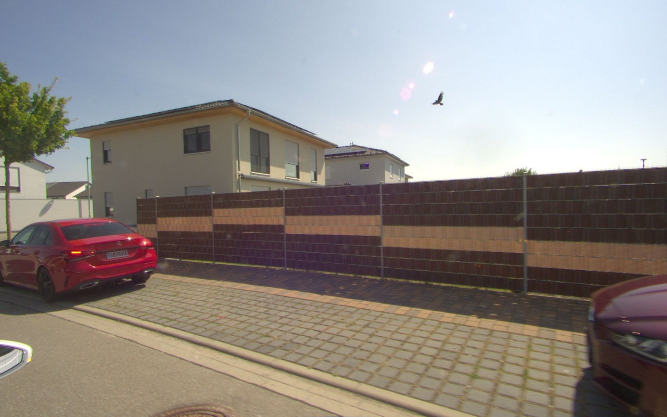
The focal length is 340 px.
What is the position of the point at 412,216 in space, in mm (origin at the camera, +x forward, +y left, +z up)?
(6446, -1490, -27)

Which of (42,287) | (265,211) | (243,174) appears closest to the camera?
(42,287)

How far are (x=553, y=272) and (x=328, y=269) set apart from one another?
4181 mm

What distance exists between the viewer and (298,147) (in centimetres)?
2121

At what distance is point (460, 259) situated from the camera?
19.8 ft

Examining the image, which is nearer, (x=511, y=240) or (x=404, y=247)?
(x=511, y=240)

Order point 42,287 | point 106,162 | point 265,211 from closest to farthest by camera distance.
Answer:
point 42,287 < point 265,211 < point 106,162

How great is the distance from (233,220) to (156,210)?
3309 mm

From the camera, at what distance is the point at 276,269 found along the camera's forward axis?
8.10 metres

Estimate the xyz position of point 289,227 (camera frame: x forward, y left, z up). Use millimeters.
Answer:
(8088, 1060, -288)

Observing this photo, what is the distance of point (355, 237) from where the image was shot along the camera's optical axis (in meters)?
7.11

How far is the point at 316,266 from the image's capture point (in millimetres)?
7706

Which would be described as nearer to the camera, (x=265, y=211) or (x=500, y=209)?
(x=500, y=209)

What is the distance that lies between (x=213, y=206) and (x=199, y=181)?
7765 millimetres

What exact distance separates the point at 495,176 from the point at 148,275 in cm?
694

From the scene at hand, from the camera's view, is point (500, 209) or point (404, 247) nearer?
point (500, 209)

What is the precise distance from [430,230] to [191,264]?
6.50m

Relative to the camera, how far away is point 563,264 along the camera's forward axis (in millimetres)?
5177

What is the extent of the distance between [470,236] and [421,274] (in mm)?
1099

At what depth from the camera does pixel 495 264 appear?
18.7 feet

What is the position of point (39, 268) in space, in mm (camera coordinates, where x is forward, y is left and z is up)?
(6235, 5383, -942)

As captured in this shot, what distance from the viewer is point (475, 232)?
19.2ft

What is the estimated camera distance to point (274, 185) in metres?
18.6
